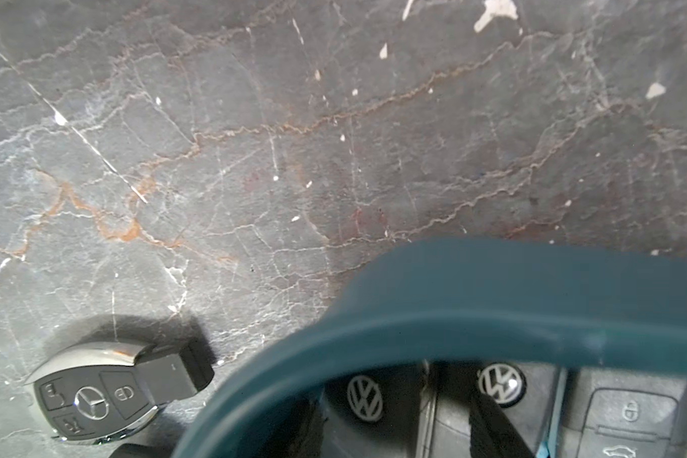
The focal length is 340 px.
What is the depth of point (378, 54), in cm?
9.3
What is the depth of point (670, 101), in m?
0.09
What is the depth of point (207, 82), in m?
0.10
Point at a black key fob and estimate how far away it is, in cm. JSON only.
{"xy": [364, 438], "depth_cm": 9.4}
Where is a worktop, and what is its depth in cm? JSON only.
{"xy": [383, 96], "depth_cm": 9.6}
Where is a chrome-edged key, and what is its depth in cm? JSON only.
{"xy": [91, 405], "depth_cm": 11.9}
